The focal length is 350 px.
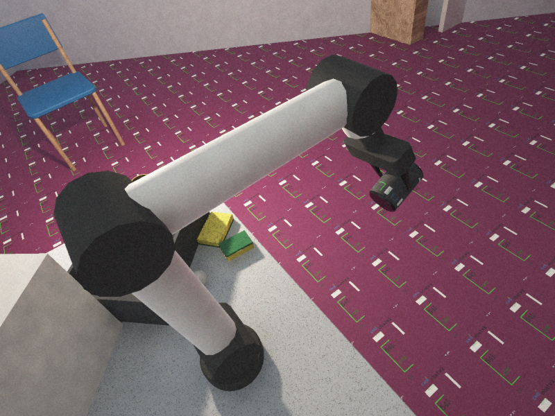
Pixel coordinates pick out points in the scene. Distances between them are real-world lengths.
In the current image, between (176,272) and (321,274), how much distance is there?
4.020 ft

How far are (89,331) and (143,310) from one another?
0.384 feet

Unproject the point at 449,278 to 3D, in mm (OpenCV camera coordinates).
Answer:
(753, 308, 1539)

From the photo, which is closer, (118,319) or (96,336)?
(96,336)

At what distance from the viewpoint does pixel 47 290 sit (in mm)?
673

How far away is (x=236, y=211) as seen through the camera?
6.564 ft

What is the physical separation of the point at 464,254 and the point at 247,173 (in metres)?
1.460

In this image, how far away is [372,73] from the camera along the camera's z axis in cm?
56.0

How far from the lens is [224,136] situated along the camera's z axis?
1.604 feet

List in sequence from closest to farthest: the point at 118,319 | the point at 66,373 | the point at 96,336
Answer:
the point at 66,373
the point at 96,336
the point at 118,319

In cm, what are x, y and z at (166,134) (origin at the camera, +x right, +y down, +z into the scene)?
(-83.9, -55.1, 265.4)

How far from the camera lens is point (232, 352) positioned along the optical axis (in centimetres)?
66.2

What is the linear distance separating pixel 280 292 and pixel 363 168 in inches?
54.01

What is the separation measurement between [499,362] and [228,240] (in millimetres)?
1100

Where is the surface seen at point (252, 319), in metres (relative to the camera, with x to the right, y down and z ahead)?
(-0.062, 0.274, 0.862)

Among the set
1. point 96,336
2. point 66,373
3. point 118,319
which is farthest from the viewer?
point 118,319

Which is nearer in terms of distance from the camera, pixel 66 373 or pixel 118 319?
pixel 66 373

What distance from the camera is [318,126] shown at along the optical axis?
54.1 cm

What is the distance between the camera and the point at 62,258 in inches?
42.89

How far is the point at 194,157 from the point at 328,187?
5.307ft

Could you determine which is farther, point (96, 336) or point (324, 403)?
point (96, 336)

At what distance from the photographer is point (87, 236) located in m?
0.363

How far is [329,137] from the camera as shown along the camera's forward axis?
2.343m
